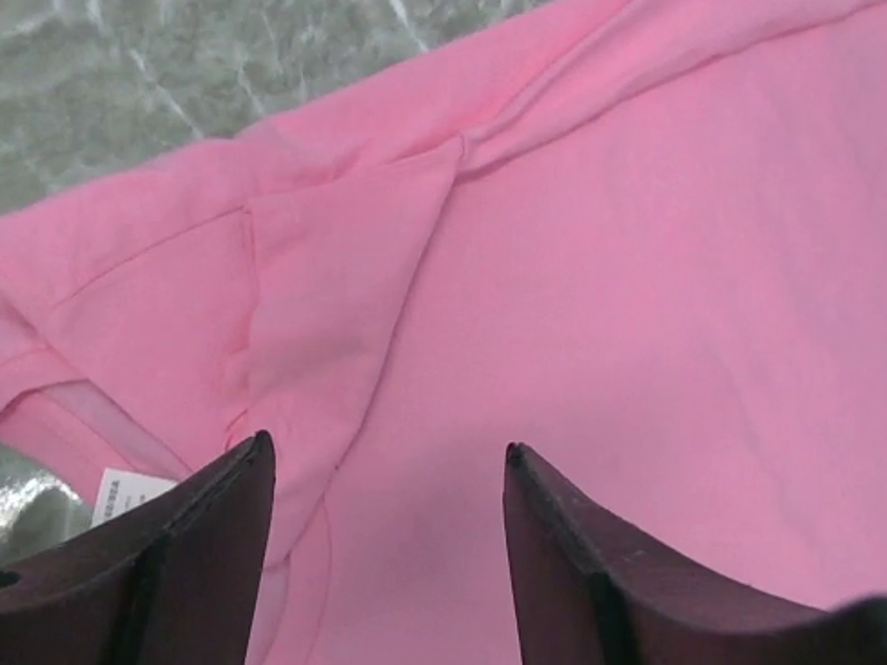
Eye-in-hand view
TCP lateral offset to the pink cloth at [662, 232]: right 13.3 cm
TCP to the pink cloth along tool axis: 21.5 cm
